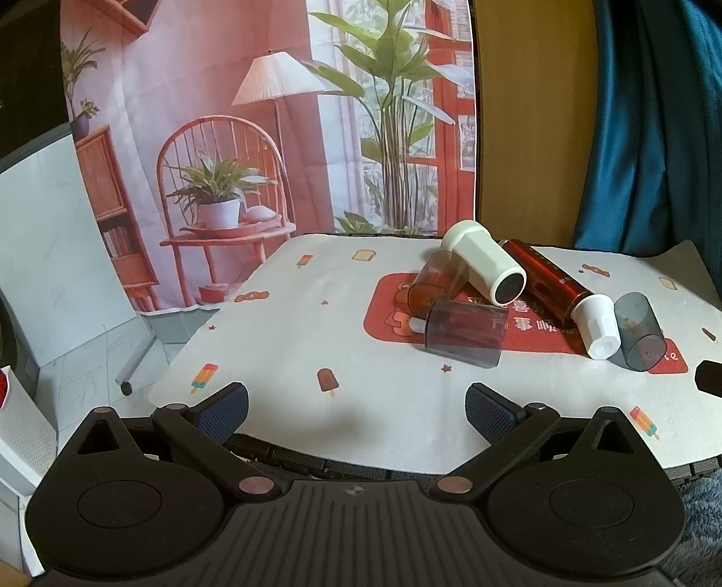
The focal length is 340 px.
Tell me how far into the scene the grey translucent cup at pixel x=641, y=332 sits, measured from the camera.

About 0.30 m

Measure the straight-line distance from the surface at x=402, y=499 to the purple translucent cup at pixel x=465, y=334.

About 0.33 m

what depth is the dark red bottle at pixel x=546, y=282 at

About 0.43 m

Depth estimate for the surface at x=106, y=386, please.

About 1.07 m

please estimate depth for the brown translucent cup at pixel x=436, y=282

About 0.43 m

